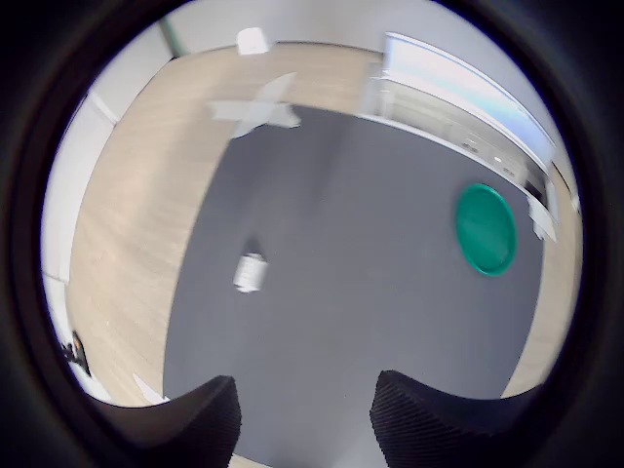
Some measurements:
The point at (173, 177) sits 25.1 centimetres from the camera.
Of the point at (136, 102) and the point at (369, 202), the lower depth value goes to the point at (369, 202).
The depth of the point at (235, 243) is 22.9 centimetres.
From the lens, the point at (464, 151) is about 23.0 centimetres away.
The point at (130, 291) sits 23.0 centimetres from the camera.
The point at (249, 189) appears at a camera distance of 23.8 centimetres.
